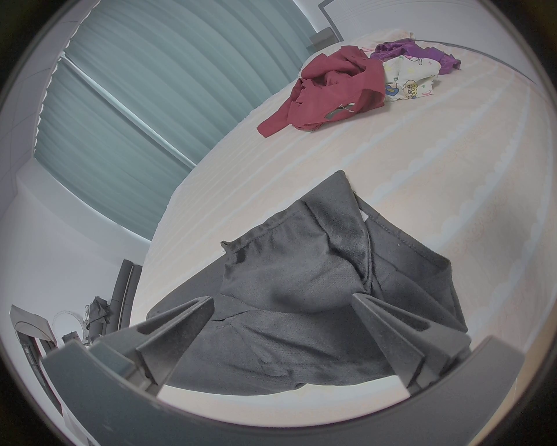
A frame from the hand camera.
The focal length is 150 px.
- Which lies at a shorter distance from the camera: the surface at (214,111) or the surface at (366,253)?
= surface at (366,253)
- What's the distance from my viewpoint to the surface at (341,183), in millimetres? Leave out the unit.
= 165
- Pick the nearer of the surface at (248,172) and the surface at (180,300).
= surface at (180,300)
